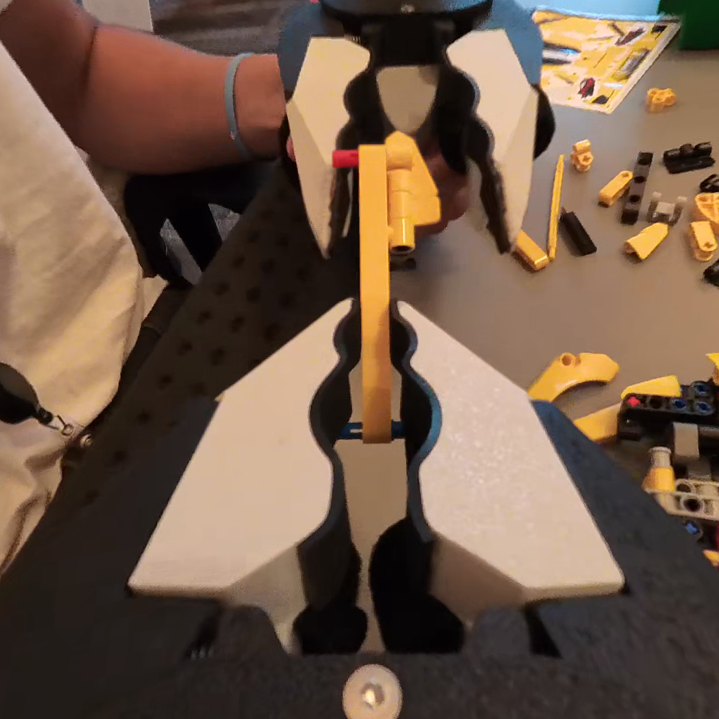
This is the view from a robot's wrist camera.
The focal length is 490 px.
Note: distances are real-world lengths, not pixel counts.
Going straight from pixel (305,409) to pixel (674,264) covers 23.7 centimeters.
The distance between the lens and pixel (674,264) is 24.5 centimeters.
The distance between the camera and pixel (679,337) comes out to 22.4 centimeters.
From the viewpoint of this photo, pixel (246,115) is 34.3 centimeters away.
Looking through the camera, pixel (305,409) is about 9.4 centimeters away.
The distance from pixel (310,310) to pixel (386,112) is 10.4 centimeters.
The Euclidean distance from pixel (246,115) to pixel (679,337) measures 30.1 centimeters.
